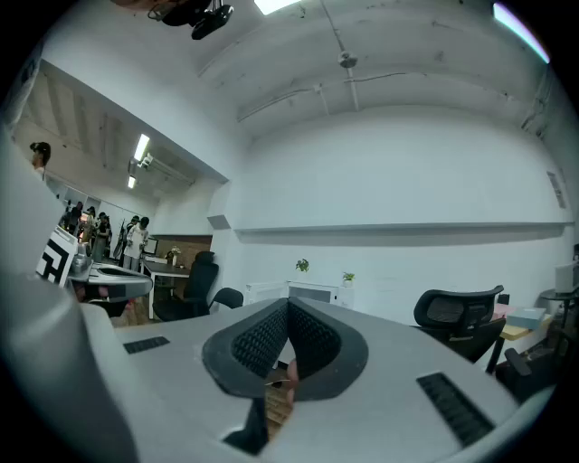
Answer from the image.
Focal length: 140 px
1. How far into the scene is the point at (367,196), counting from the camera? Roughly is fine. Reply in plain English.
Seen from the camera, the point at (367,196) lies at a depth of 41in.
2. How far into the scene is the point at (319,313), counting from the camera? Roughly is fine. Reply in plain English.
Seen from the camera, the point at (319,313) lies at a depth of 3in.
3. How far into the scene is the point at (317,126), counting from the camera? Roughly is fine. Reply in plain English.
Seen from the camera, the point at (317,126) lies at a depth of 62in.
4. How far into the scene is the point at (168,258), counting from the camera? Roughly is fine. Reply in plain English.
Seen from the camera, the point at (168,258) lies at a depth of 100in.
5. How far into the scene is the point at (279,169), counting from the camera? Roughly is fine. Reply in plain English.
Seen from the camera, the point at (279,169) lies at a depth of 64in.
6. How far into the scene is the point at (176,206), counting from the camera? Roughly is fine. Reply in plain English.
Seen from the camera, the point at (176,206) lies at a depth of 126in.
